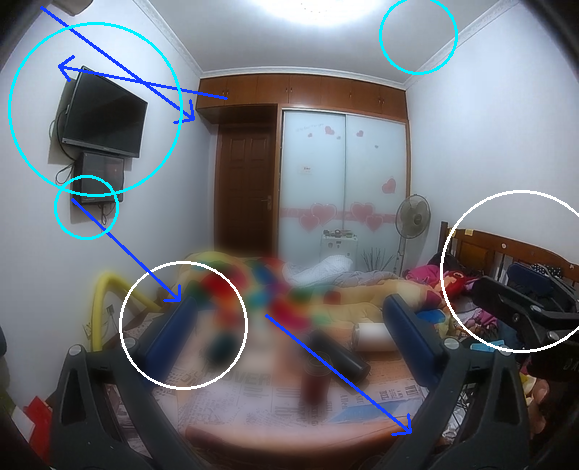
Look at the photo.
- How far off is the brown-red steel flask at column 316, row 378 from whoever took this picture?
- 0.35 meters
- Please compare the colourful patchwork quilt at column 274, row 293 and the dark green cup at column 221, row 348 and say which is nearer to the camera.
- the dark green cup
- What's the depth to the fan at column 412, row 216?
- 1.87 meters
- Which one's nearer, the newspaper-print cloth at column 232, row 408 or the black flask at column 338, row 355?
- the newspaper-print cloth
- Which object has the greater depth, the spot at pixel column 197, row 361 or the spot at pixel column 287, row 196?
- the spot at pixel column 287, row 196
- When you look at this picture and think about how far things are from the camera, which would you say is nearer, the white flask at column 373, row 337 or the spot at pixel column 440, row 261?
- the white flask at column 373, row 337
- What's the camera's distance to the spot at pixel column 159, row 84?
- 1.38 meters
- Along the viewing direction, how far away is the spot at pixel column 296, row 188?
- 2.41 meters
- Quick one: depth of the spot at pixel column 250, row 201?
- 3.04 meters
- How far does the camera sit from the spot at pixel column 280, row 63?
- 2.03 meters
